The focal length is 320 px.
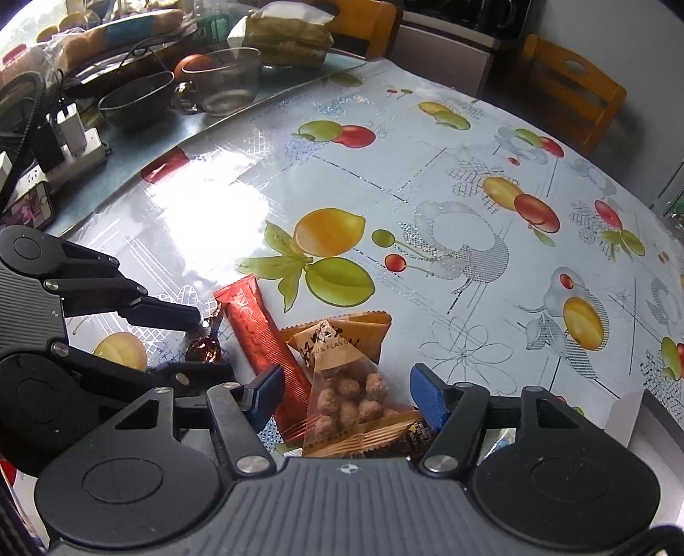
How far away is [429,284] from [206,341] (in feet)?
0.550

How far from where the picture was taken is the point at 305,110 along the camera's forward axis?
37.7 centimetres

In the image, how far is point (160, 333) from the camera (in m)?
0.201

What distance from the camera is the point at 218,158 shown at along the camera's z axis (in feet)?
1.013

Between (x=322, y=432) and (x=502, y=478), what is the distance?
115 millimetres

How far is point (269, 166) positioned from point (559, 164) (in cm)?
41.9

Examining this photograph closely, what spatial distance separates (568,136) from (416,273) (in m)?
1.198

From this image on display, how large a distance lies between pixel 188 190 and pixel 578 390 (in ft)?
1.310

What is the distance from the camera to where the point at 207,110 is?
13.43 inches

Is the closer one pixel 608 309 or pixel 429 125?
pixel 608 309

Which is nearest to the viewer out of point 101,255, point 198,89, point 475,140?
point 101,255

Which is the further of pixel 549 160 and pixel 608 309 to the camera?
pixel 549 160

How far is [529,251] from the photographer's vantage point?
0.897 ft

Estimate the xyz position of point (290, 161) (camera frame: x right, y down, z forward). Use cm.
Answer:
(-6.2, -14.0, 31.3)

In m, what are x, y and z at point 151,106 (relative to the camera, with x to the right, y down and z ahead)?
(-0.279, -0.265, 0.327)

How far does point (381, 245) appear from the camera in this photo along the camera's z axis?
260 millimetres

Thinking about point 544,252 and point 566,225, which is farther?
point 566,225

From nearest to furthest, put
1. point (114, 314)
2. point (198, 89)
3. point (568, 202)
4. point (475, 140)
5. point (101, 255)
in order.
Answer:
1. point (101, 255)
2. point (114, 314)
3. point (198, 89)
4. point (568, 202)
5. point (475, 140)

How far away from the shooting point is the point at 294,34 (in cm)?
39.5

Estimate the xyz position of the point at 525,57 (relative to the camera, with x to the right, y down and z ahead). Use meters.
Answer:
(0.665, -0.897, 0.815)

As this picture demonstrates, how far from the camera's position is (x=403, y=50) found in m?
0.880

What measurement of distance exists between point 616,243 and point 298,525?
45.5 cm

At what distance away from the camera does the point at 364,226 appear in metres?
0.270
